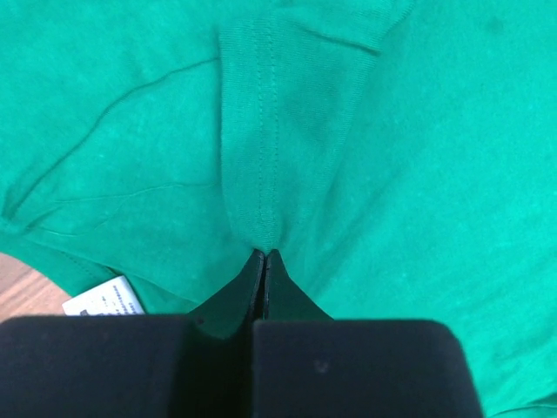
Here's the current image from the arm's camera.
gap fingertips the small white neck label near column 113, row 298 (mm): 91
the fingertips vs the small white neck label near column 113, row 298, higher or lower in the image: higher
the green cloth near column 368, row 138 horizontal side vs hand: right
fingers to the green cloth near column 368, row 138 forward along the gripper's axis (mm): 50
